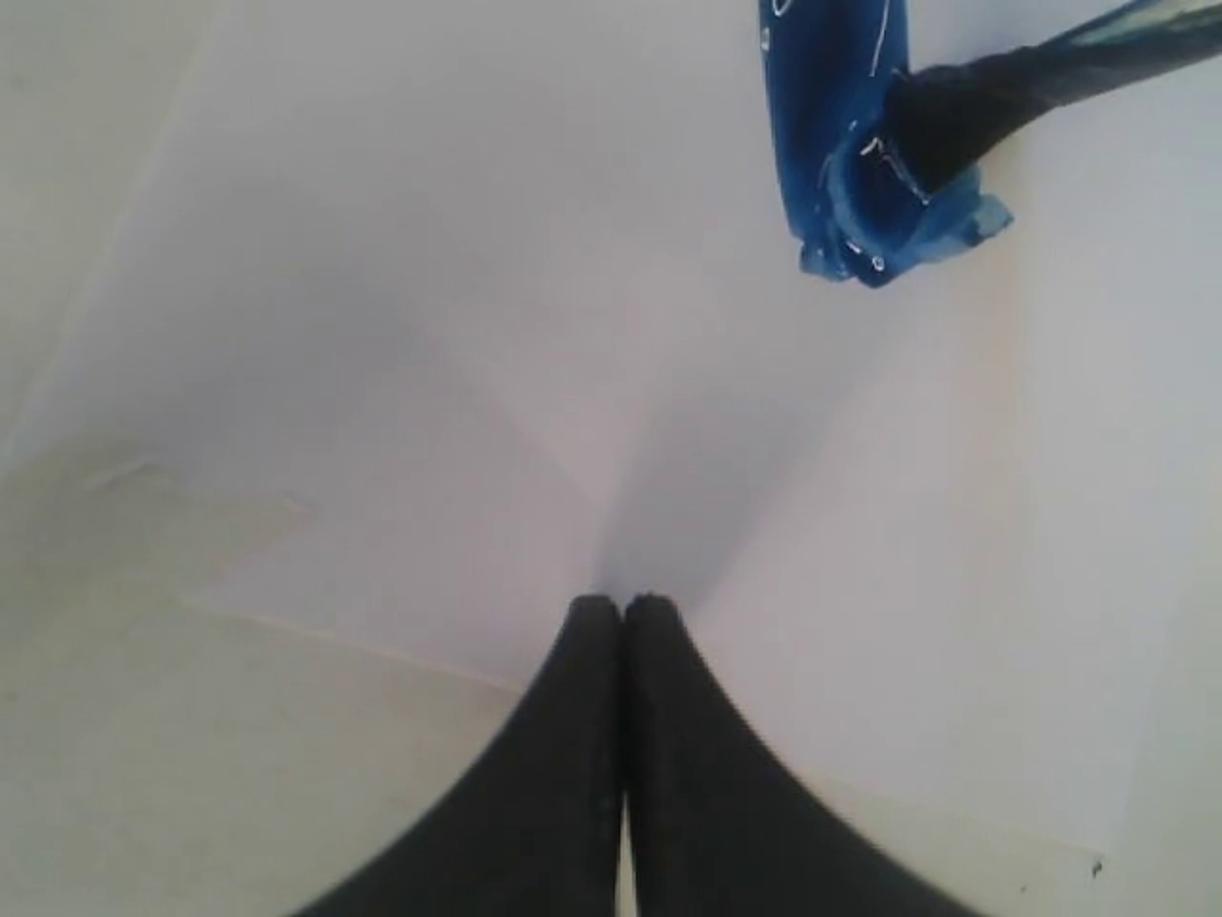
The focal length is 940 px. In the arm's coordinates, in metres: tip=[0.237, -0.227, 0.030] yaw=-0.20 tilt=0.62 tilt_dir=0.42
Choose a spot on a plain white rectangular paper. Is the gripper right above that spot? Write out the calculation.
Plain white rectangular paper: pixel (478, 287)
Spot straight below the gripper: (581, 648)
Gap right in the image ≈ -0.015 m
Gap up in the image ≈ 0.048 m
Image right, in the arm's axes = (cos(yaw), sin(yaw)) = (cos(-0.20), sin(-0.20)) = (0.980, -0.199)
Image up, in the arm's axes = (-sin(yaw), cos(yaw)) = (0.199, 0.980)
Move = gap right · image right + gap up · image up = -0.015 · (0.980, -0.199) + 0.048 · (0.199, 0.980) = (-0.005, 0.050) m
New position = tip + move = (0.237, -0.227) + (-0.005, 0.050) = (0.232, -0.177) m
Length of the move = √((-0.005)² + 0.050²) = 0.050 m
Lined up (within 0.02 m)? 0.050 ≥ 0.02, so no
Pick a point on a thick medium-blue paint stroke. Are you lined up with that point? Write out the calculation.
Thick medium-blue paint stroke: pixel (831, 86)
Spot straight below the gripper: (581, 648)
Gap right in the image ≈ 0.043 m
Gap up in the image ≈ 0.083 m
Image right, in the arm's axes = (cos(yaw), sin(yaw)) = (cos(-0.20), sin(-0.20)) = (0.980, -0.199)
Image up, in the arm's axes = (-sin(yaw), cos(yaw)) = (0.199, 0.980)
Move = gap right · image right + gap up · image up = 0.043 · (0.980, -0.199) + 0.083 · (0.199, 0.980) = (0.059, 0.073) m
New position = tip + move = (0.237, -0.227) + (0.059, 0.073) = (0.296, -0.154) m
Length of the move = √(0.059² + 0.073²) = 0.094 m
Lined up (within 0.02 m)? 0.094 ≥ 0.02, so no
